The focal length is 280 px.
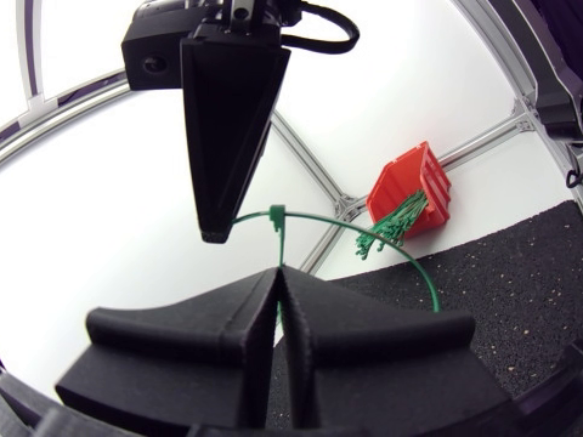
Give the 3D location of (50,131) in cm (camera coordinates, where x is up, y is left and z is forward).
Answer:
(20.7, 61.0, 47.1)

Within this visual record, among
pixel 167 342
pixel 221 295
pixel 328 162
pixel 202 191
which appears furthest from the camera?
pixel 328 162

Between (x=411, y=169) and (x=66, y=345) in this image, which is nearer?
(x=66, y=345)

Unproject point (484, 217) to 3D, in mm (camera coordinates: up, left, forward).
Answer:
(-6, -355, 418)

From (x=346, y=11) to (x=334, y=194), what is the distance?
24.14 inches

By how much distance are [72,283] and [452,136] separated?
1.01 meters

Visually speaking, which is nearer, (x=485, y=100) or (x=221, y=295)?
(x=221, y=295)

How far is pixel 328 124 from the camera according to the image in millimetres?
850

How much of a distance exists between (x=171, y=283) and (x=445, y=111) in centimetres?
82.6

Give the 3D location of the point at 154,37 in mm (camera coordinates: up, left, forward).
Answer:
(101, 76, 115)

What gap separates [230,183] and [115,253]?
0.57m

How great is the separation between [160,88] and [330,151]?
0.80 metres

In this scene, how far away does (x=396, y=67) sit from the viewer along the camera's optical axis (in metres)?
0.62

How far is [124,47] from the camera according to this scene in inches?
4.56

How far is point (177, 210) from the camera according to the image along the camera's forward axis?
25.84 inches

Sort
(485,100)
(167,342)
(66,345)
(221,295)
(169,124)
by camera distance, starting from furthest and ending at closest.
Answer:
(169,124), (485,100), (66,345), (221,295), (167,342)

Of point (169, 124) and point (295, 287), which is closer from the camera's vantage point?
point (295, 287)

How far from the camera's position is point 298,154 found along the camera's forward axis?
0.94 meters

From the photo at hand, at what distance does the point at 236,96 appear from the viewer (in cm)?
11.2

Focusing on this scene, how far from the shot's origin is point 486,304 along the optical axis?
0.27 m

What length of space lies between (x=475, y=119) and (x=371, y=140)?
1.092 ft

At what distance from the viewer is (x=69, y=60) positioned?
1.510 ft

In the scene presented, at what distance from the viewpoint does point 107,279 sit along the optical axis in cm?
50.1
